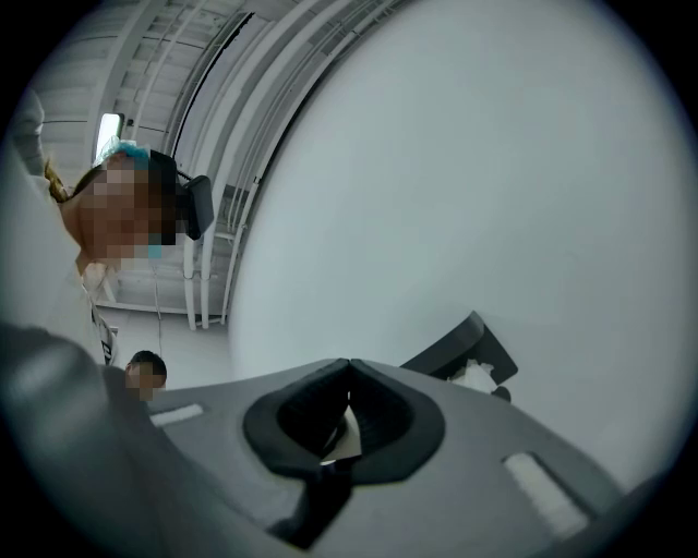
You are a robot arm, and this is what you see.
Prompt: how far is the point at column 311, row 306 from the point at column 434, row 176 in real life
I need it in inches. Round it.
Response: roughly 18 inches

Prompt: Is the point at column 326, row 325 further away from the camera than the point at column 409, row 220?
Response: yes

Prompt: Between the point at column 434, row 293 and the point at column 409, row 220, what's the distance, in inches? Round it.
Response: roughly 6 inches

